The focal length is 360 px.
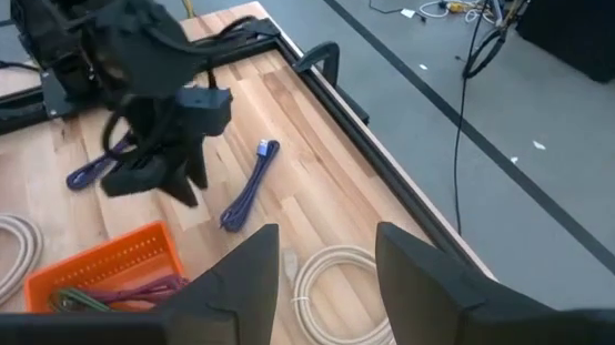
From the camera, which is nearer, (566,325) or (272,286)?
(566,325)

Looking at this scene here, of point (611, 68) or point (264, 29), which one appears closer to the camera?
point (264, 29)

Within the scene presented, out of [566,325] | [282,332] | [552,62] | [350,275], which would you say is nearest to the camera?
[566,325]

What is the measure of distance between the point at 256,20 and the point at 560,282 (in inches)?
55.34

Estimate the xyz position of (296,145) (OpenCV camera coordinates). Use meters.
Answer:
(-0.017, -0.043, 0.583)

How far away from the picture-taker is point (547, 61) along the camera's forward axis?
2.107m

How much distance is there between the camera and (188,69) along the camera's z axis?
0.967 ft

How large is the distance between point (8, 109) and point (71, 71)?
0.142 metres

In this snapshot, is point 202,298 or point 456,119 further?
point 456,119

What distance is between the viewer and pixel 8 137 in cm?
57.2

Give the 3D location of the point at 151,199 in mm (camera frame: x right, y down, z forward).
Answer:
(-226, 39, 514)

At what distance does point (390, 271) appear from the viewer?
9.4 centimetres

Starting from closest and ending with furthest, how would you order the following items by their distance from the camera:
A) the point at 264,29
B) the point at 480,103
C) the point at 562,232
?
1. the point at 264,29
2. the point at 562,232
3. the point at 480,103

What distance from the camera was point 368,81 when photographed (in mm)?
1954

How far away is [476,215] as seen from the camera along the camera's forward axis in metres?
1.495

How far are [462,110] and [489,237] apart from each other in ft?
2.320

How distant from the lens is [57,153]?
21.89 inches

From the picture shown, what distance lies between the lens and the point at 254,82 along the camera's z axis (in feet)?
2.198

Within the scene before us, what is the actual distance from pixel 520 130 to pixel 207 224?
1.768 metres

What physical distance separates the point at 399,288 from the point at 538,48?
103.31 inches

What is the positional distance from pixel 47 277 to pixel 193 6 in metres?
2.335

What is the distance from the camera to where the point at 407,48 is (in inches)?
84.18

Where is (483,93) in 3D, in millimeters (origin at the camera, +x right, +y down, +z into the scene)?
(930, -417, 1930)
